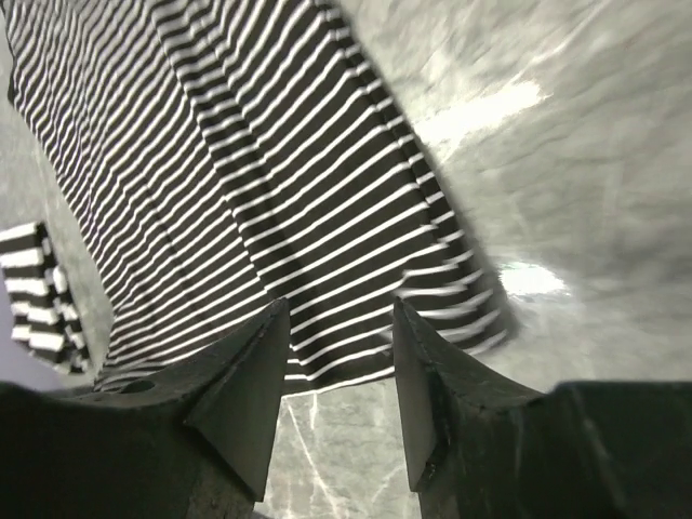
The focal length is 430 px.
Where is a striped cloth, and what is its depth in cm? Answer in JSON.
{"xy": [47, 327], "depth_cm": 58.3}
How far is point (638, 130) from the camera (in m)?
0.139
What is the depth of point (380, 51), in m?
0.188
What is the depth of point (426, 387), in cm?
7.9
